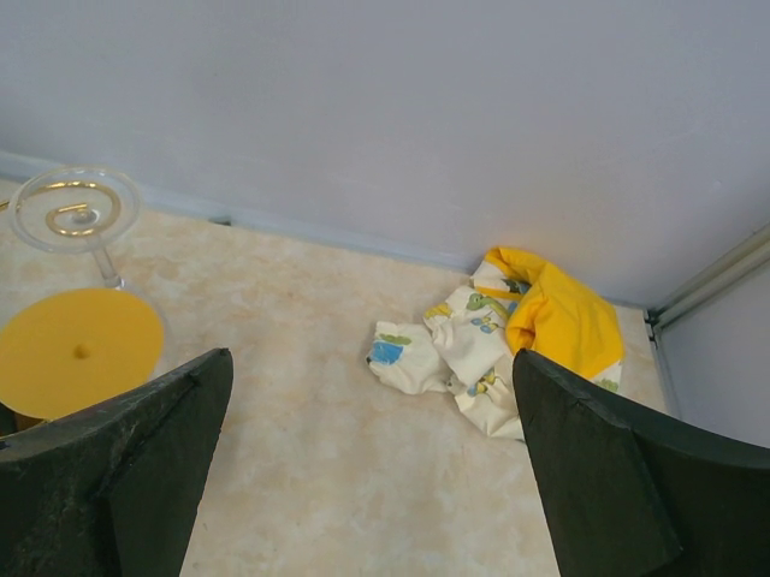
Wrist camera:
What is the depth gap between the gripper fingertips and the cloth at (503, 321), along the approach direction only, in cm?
Something like 23.5cm.
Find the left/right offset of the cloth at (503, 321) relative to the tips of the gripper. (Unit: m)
My estimate is 0.138m to the right.
